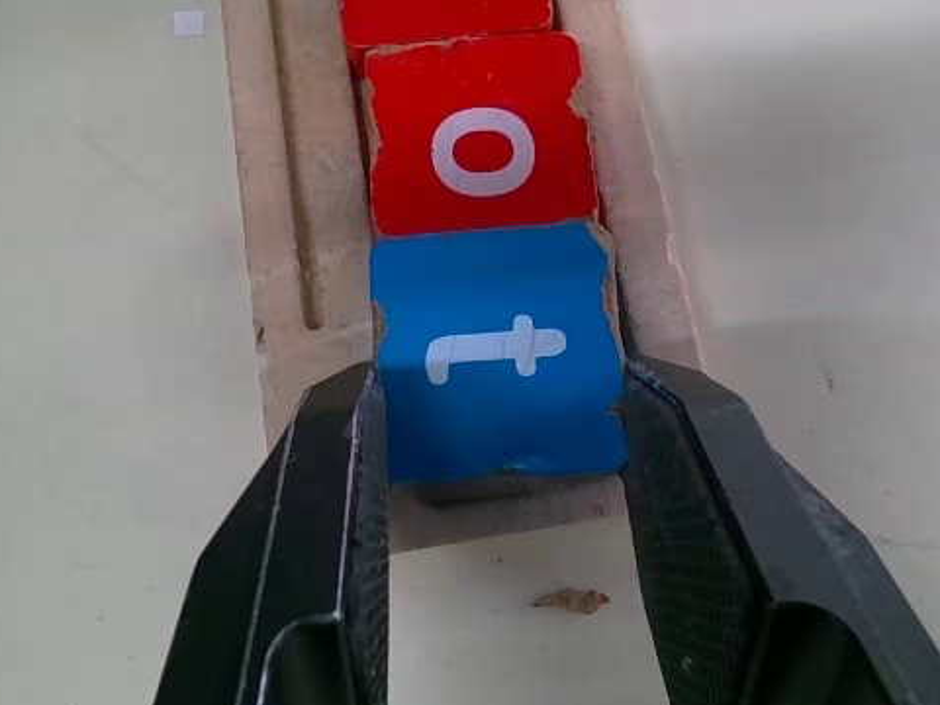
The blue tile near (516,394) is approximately 2.9 centimeters in width.
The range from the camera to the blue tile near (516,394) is 9.2 centimeters.
